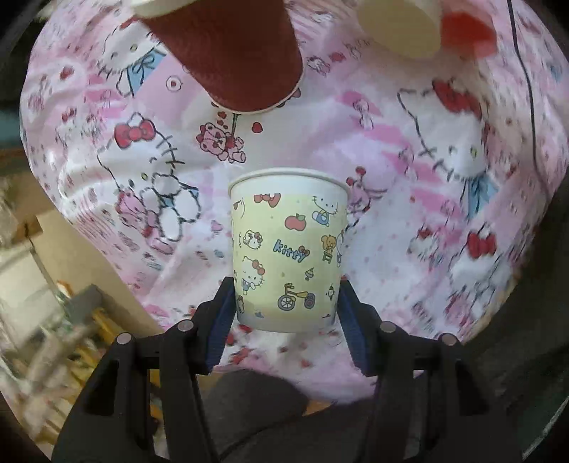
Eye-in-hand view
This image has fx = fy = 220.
the point at column 182, row 383 vs the point at column 145, row 232 closest:
The point at column 182, row 383
camera depth of the point at column 340, row 290:
10.5 cm
camera depth of the point at column 168, row 86:
14.7 cm
the point at column 194, row 260 vs the point at column 302, row 207 nearer camera:
The point at column 302, row 207
